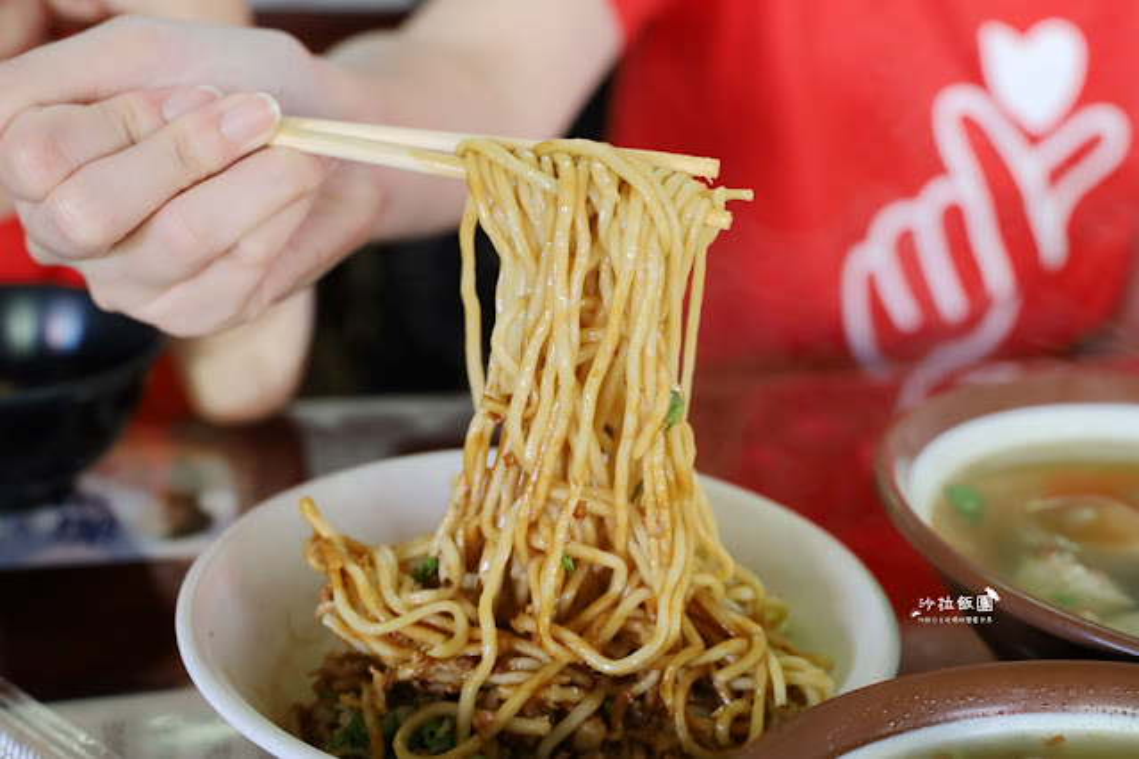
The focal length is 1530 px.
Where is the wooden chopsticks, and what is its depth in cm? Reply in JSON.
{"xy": [441, 152], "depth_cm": 41.8}
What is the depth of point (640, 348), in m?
0.409
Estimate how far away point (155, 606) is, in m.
0.470
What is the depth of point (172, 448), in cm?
56.9
